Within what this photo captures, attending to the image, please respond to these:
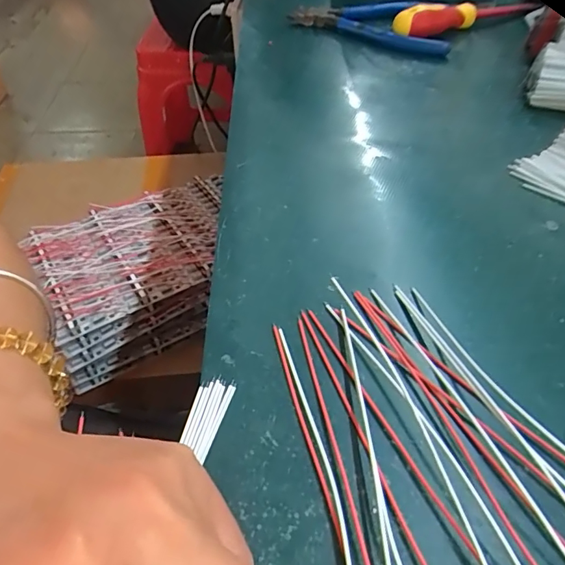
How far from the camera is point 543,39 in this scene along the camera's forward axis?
12.04 inches

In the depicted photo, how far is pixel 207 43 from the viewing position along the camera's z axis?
2.707 ft

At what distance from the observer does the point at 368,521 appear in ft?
0.476

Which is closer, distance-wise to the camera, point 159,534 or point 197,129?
point 159,534

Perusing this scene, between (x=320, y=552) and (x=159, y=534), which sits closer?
(x=159, y=534)

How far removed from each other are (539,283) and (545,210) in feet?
0.177

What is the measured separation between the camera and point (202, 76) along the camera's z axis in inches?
38.44

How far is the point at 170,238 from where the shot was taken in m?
0.549

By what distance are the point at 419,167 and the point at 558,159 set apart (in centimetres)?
8.0

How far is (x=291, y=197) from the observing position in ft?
0.813

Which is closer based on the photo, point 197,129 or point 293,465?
point 293,465

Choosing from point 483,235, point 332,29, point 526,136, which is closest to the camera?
point 483,235

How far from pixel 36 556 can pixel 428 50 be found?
1.223ft

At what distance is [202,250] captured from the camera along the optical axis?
1.749 ft

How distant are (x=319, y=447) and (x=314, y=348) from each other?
0.041 m

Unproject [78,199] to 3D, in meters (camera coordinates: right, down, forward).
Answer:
(-0.396, -0.161, 0.870)

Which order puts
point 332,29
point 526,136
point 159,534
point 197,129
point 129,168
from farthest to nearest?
1. point 197,129
2. point 129,168
3. point 332,29
4. point 526,136
5. point 159,534

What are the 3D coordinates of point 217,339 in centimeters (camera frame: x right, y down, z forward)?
(-2.7, 2.4, 18.8)

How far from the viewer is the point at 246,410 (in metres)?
0.169

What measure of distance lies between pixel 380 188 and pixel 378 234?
0.032 m

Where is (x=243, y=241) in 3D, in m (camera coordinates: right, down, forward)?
(-0.020, -0.021, 0.228)

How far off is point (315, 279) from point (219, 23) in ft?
2.271

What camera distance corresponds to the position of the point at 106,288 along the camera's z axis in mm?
496
